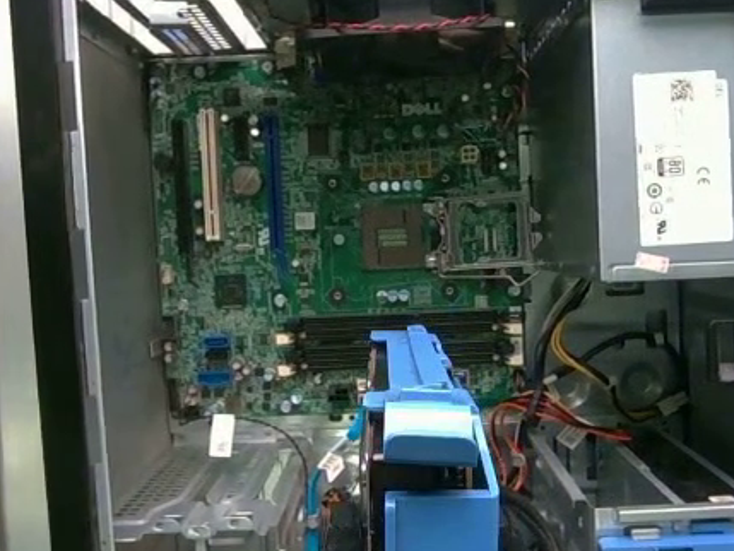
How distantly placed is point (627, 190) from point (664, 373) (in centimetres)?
20.2

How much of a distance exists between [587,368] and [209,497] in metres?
0.229

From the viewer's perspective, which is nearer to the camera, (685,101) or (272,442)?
(685,101)

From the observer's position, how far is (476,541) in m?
0.121

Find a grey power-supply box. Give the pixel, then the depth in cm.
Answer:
(680,159), 30.4 cm

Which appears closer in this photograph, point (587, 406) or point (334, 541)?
point (334, 541)

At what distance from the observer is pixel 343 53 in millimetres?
355

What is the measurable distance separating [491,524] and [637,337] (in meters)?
0.375

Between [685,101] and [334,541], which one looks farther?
[685,101]

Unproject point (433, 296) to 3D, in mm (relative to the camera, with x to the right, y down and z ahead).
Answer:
(45, 14, 454)

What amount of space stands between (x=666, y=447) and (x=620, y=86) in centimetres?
22.8

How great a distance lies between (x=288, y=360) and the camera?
0.456 m

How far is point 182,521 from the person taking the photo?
1.090ft

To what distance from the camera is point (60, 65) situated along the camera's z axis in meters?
0.300

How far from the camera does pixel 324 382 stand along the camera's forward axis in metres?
0.459

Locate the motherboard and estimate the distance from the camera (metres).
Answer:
(348,230), 0.454 metres

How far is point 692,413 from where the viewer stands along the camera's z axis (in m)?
0.442

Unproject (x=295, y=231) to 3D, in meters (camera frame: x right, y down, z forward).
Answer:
(-0.048, -0.029, 0.455)

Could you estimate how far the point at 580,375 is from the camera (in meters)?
0.461
